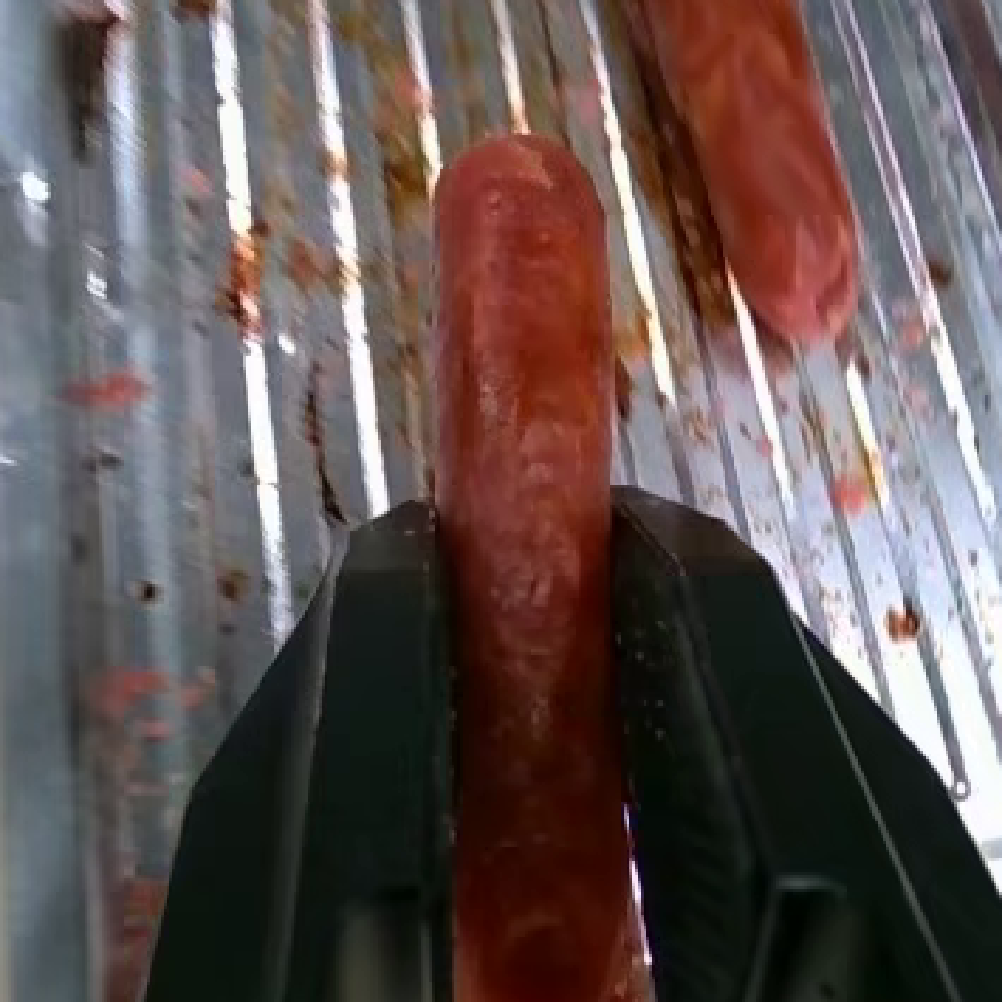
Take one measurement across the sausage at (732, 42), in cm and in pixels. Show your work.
True size ≈ 2.0 cm
Edges: (662, 64), (799, 22)
Size in the image = √((799 − 662)² + (64 − 22)²) = 143 px
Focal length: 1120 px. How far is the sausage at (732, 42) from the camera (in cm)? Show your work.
Distance = focal length × true size ÷ size in the image = 1120 × 2.0 ÷ 143 = 15.7 cm
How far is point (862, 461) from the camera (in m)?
0.146
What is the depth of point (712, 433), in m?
0.146
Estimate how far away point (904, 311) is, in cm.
15.2
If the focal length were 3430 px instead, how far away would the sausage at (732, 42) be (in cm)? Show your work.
Distance = focal length × true size ÷ size in the image = 3430 × 2.0 ÷ 143 = 48.0 cm
